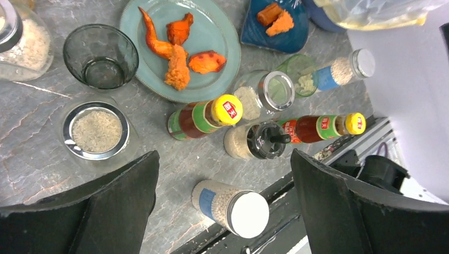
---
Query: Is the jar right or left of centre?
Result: left
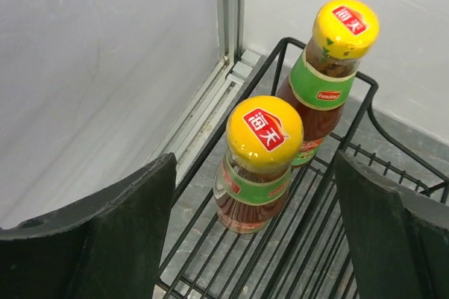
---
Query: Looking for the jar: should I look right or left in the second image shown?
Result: right
